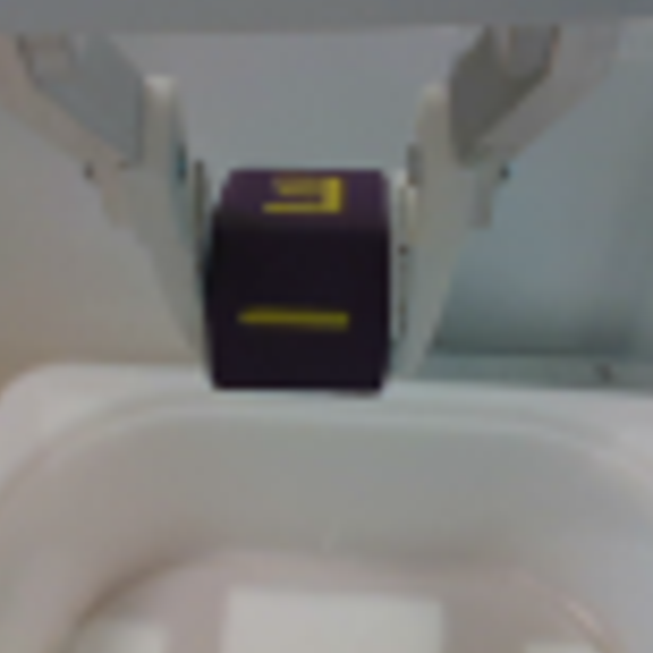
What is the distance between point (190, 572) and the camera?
1.341 feet

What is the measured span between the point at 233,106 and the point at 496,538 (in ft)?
0.799

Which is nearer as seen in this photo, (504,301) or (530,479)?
(530,479)

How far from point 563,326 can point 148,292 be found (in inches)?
15.73

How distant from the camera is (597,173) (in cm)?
63.7

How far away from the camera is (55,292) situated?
0.440m

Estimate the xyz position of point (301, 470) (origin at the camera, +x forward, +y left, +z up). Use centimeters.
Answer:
(39.1, 1.1, -6.3)

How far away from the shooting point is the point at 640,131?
0.618 meters

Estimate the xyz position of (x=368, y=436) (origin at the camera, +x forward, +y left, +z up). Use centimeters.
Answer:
(38.1, -1.8, -4.7)

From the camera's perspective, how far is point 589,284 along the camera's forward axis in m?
0.699

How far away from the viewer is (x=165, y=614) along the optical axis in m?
0.393

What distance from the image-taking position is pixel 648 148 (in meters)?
0.628

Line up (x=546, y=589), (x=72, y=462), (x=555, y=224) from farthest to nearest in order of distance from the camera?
(x=555, y=224), (x=546, y=589), (x=72, y=462)

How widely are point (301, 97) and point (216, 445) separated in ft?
0.594

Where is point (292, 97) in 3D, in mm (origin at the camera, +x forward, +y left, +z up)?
(445, 17, 115)

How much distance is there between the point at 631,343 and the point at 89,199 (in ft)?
1.625

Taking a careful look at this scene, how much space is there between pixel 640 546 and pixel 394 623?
0.110 metres

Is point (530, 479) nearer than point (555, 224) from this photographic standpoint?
Yes

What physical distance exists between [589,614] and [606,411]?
9.5cm

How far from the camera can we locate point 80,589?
15.14 inches

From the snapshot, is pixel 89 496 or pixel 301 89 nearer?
pixel 89 496

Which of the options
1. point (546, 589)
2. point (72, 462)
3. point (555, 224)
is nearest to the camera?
point (72, 462)

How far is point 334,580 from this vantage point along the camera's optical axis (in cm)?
40.9
